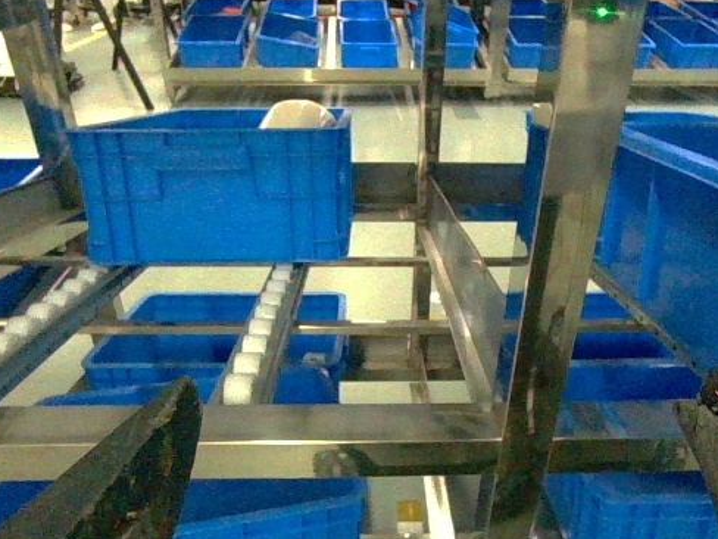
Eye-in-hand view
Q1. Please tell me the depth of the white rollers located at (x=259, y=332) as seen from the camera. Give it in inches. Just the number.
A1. 23.6

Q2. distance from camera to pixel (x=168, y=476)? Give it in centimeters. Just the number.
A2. 8.9

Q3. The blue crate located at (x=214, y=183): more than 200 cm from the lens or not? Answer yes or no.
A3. no

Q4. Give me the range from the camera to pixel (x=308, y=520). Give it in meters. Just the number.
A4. 0.661

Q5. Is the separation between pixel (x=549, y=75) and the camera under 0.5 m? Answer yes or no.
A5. yes

